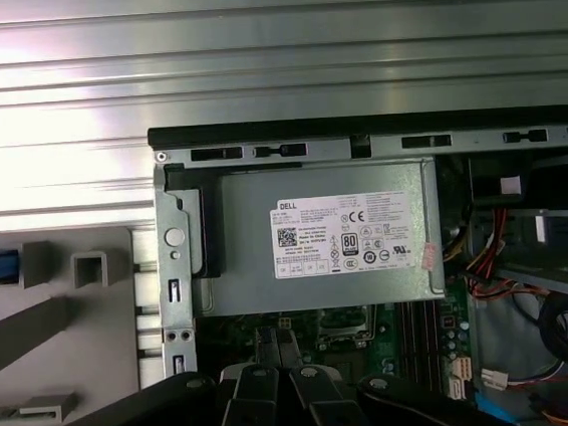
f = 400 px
How must the grey fixture seen at (36, 331) translate in the camera frame (left/right, up/down, forward/back) to arrive where the power supply box seen at (327, 240) is?
Answer:
Right by 209 mm / up by 82 mm / back by 93 mm.
The gripper's maximum opening is 50 mm. Is the power supply box seen at (327, 240) narrow enough to go between the fingers? (yes/no)
Answer:
No.
